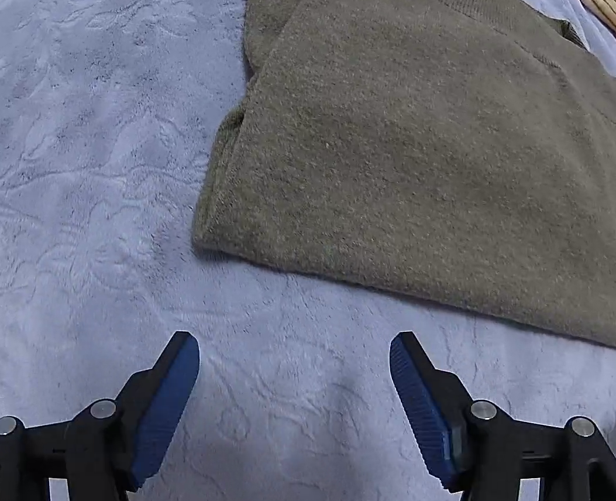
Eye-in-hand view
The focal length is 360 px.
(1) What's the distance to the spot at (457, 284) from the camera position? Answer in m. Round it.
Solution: 0.17 metres
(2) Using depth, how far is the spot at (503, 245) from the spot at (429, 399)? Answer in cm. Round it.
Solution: 13 centimetres
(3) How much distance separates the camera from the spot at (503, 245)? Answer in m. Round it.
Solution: 0.18 metres
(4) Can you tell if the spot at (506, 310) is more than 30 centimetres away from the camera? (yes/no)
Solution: No
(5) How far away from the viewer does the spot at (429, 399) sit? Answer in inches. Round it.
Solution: 3 inches
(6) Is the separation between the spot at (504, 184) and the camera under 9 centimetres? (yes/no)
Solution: No
